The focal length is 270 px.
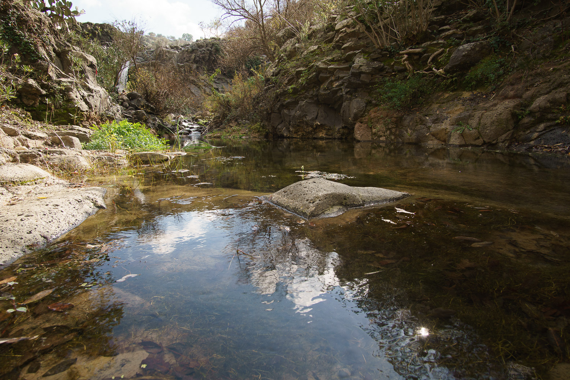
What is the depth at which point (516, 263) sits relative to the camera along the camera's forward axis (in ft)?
6.53

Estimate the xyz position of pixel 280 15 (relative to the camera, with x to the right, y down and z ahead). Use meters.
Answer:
(-0.33, -12.20, 18.79)

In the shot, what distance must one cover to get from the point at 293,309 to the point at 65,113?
38.2 feet

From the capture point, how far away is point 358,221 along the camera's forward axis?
2973mm

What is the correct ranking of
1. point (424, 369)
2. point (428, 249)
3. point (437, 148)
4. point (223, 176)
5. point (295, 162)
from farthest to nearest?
point (437, 148)
point (295, 162)
point (223, 176)
point (428, 249)
point (424, 369)

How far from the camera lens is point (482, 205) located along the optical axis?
3.33 metres

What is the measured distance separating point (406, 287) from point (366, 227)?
103 cm

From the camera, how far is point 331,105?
1559 centimetres

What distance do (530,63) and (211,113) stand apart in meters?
22.1

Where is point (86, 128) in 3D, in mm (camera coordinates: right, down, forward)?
(-7221, -2245, 9757)

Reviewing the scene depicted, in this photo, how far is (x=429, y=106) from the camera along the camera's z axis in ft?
36.6

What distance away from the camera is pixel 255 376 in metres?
1.22

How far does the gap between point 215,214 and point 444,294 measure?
8.23ft

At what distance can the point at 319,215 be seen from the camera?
319 centimetres

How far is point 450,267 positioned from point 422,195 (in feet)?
6.85

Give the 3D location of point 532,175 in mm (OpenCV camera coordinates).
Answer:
(4450, -269, 4843)

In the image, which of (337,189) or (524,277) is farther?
(337,189)

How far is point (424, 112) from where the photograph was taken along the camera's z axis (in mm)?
11159

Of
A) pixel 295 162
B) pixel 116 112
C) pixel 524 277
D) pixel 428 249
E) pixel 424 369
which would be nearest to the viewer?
pixel 424 369

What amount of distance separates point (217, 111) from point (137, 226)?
73.0 ft

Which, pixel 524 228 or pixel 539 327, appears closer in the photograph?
pixel 539 327

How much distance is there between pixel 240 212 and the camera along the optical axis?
339 centimetres

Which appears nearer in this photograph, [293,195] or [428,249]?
[428,249]
